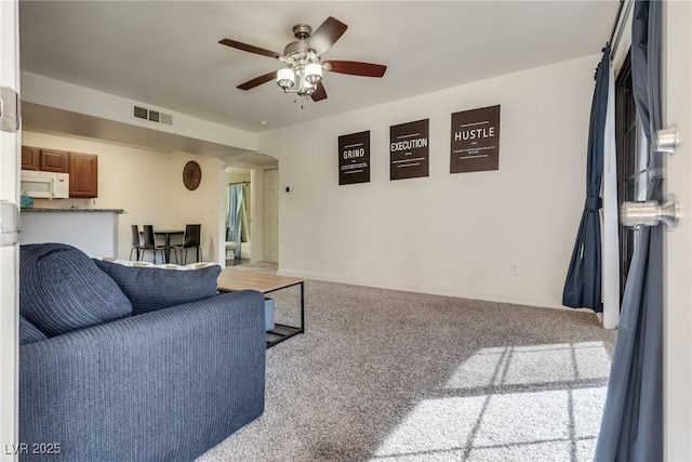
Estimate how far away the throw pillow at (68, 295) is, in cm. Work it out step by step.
Opposite edges: (20, 304), (131, 304)
Actual span ≈ 36.1 cm
Apparent span = 131 - 20 = 111 px
Focal length ≈ 330 px
Depth = focal length × actual span / apparent span = 330 × 36.1 / 111 = 107.3 cm
